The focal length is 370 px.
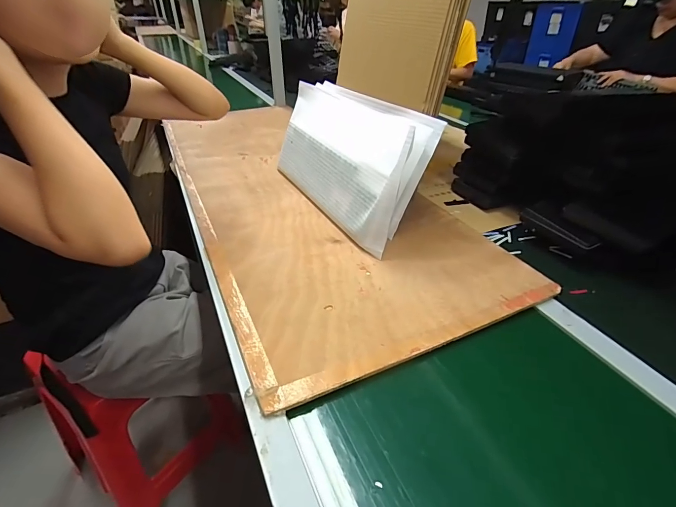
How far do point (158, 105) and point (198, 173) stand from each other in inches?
9.81

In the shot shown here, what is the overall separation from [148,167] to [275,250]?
3.521ft

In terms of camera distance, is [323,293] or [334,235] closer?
[323,293]

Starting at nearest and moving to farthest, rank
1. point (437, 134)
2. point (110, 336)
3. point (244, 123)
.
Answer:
point (437, 134) < point (110, 336) < point (244, 123)

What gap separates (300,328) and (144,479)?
2.354 ft

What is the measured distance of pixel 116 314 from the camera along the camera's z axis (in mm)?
725

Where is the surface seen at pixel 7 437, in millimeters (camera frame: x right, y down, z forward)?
(-1064, 592, 1193)

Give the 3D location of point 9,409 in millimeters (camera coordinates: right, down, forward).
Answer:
(-1073, 510, 1211)

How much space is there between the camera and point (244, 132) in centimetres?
126.6

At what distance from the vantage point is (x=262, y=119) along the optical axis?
1.396 metres

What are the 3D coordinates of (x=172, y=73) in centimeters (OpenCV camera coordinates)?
(-31.3, -34.2, 70.3)

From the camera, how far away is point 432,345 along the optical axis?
0.497 m

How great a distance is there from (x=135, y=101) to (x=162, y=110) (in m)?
0.052

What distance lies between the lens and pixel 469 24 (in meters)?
2.309

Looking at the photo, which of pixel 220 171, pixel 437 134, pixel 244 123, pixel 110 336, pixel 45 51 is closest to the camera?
pixel 45 51

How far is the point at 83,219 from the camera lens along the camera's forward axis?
405 millimetres

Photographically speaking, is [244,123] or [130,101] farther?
[244,123]

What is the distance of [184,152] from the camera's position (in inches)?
44.11

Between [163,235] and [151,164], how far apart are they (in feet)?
0.952

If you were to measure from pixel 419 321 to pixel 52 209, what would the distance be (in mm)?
470

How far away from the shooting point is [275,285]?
1.978 feet

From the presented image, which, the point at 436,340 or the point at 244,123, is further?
the point at 244,123

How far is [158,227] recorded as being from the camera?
152.3 centimetres
